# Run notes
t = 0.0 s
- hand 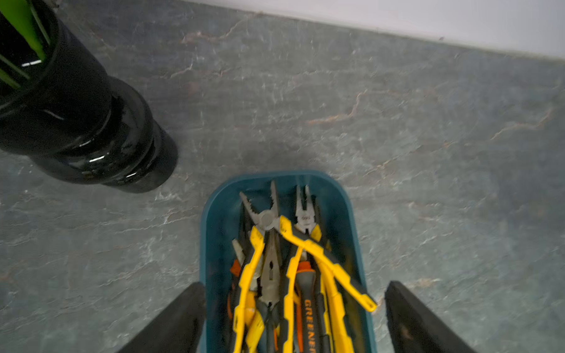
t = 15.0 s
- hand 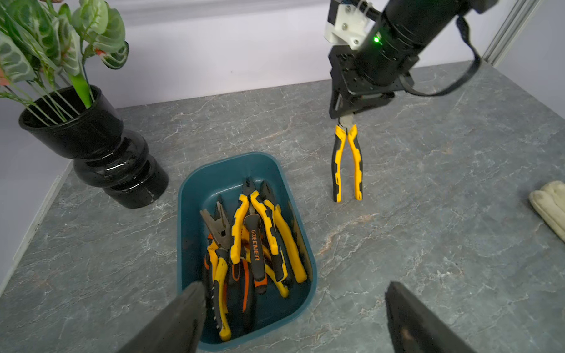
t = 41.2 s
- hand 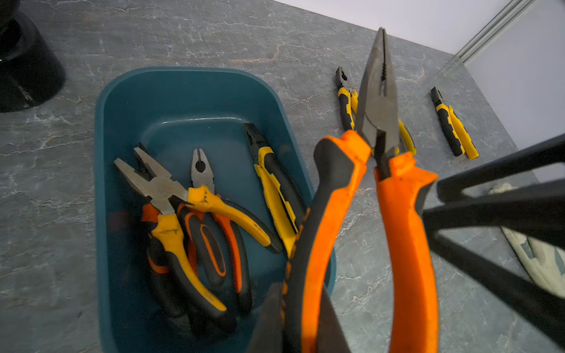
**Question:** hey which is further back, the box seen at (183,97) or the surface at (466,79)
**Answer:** the surface at (466,79)

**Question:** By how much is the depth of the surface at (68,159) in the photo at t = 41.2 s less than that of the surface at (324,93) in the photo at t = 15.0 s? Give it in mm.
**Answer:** 345 mm

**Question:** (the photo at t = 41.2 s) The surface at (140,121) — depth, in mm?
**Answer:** approximately 231 mm

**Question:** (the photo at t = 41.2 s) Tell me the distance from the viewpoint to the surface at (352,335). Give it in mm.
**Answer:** approximately 224 mm

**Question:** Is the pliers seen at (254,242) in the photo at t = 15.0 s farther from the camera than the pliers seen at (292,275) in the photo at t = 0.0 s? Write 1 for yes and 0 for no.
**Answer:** 1

